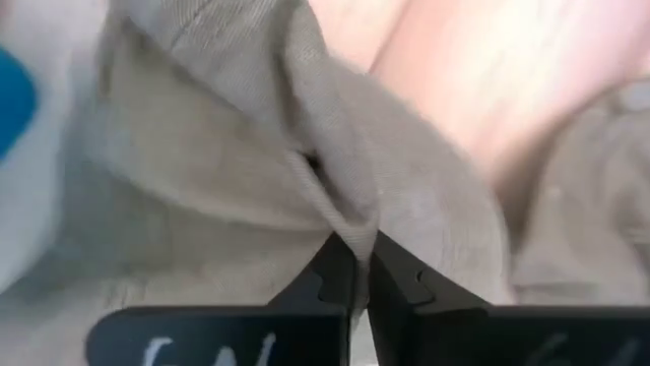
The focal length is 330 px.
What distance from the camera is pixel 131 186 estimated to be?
0.438ft

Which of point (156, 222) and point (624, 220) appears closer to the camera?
point (156, 222)

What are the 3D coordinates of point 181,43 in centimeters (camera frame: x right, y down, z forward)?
(-5.1, -5.0, 11.4)

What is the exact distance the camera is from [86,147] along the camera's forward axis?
130 millimetres

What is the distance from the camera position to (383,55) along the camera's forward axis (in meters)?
0.15

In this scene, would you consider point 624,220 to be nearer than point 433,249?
No

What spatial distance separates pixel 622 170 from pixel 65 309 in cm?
27.2

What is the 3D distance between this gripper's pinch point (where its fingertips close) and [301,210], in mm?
33

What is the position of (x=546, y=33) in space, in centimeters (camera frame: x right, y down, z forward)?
(11.4, -7.9, 16.8)

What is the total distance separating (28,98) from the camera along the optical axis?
0.413 ft

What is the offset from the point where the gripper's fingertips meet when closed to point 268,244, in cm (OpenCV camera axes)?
(-3.5, 0.6, 3.0)

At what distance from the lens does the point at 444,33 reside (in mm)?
158

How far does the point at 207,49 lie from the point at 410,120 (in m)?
0.09

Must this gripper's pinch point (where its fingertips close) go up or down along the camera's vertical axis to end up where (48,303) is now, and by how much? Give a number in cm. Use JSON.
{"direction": "down", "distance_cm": 3.1}

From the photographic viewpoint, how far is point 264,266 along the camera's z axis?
14.0 cm

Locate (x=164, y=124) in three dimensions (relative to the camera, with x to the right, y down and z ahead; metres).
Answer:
(-0.065, -0.024, 0.130)

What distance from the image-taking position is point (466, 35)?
160mm

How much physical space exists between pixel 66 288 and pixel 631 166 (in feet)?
0.90

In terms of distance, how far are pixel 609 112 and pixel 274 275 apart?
0.617 ft

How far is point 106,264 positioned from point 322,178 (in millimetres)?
103

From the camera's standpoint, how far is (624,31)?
177mm

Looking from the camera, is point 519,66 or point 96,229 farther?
point 519,66

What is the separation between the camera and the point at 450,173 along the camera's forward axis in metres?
0.15

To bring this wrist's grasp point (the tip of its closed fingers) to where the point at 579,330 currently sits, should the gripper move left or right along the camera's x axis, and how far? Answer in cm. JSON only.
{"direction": "right", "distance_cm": 1.7}

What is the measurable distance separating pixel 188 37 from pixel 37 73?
69 millimetres
